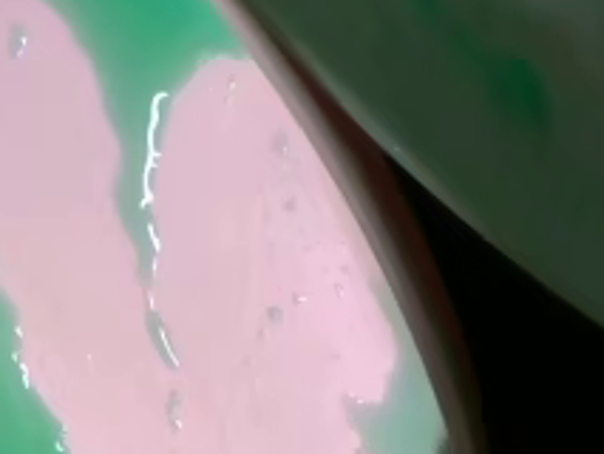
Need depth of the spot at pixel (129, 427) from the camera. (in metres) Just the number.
0.108
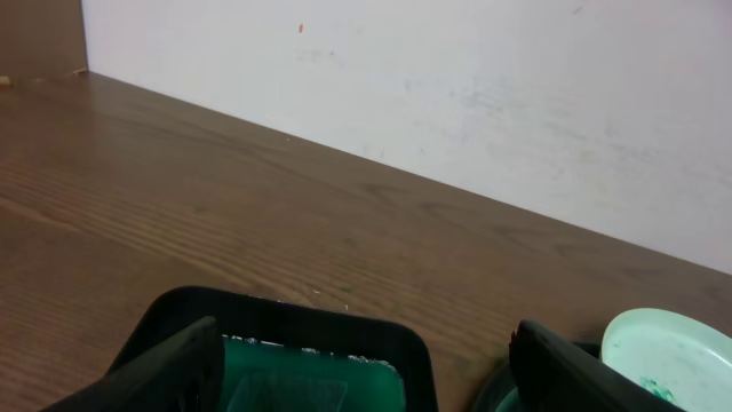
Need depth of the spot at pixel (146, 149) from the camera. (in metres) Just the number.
0.490
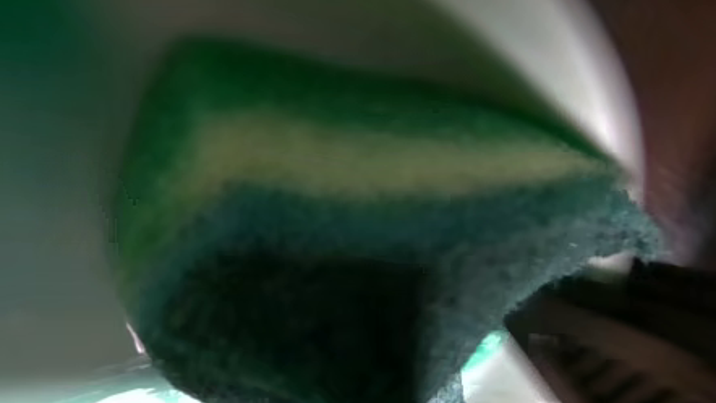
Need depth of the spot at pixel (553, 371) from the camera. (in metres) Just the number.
0.110
